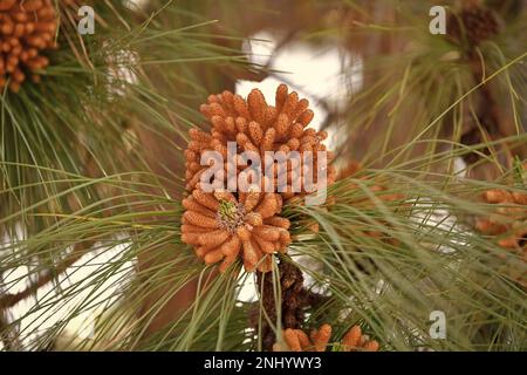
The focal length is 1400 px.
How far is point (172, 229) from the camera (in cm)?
78.1
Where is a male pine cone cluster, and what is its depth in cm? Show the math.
Position in the image: (257, 206)
Opposite edges: (221, 270), (282, 84)
Apparent span = sqrt((282 - 221)**2 + (270 - 84)**2) = 196 px
True span ~ 10.5 cm
Distance = focal length * true span / apparent span = 1400 * 10.5 / 196 = 75.0 cm
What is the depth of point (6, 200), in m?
0.971
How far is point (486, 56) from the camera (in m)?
1.018
